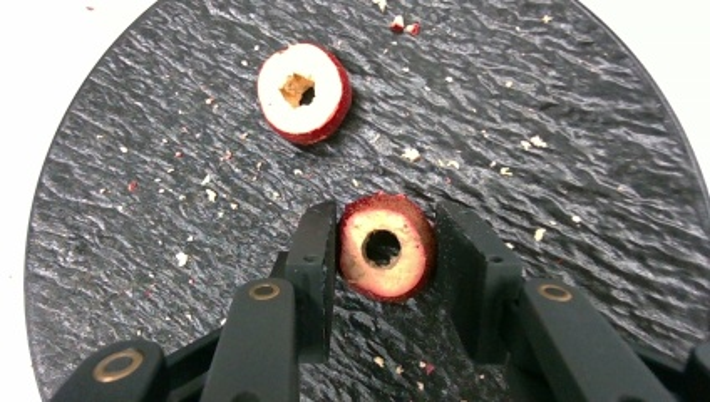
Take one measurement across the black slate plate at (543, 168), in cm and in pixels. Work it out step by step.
Real span ≈ 20.5 cm
Edge pixels: (33, 204), (694, 161)
Span in pixels = √((694 - 33)² + (204 - 161)²) = 662 px
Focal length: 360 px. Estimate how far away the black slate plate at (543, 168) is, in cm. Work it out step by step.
Depth = focal length × real span / span in pixels = 360 × 20.5 / 662 = 11.1 cm
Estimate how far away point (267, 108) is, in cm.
11.0
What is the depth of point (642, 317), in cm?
9.5
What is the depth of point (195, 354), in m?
0.063
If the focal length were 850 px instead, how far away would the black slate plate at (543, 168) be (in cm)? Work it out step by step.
Depth = focal length × real span / span in pixels = 850 × 20.5 / 662 = 26.3 cm
